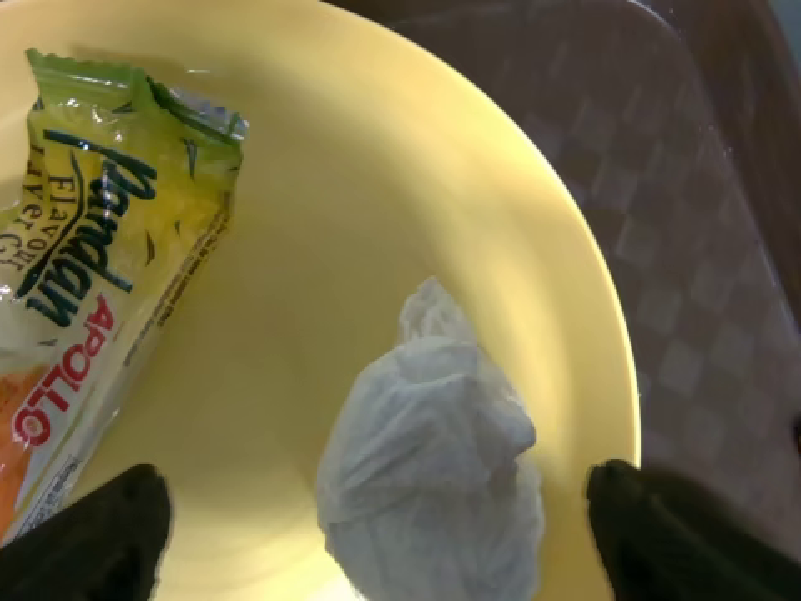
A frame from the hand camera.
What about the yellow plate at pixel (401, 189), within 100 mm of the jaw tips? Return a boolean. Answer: true
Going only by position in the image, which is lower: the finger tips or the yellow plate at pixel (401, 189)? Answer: the finger tips
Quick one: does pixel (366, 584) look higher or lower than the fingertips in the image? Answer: lower
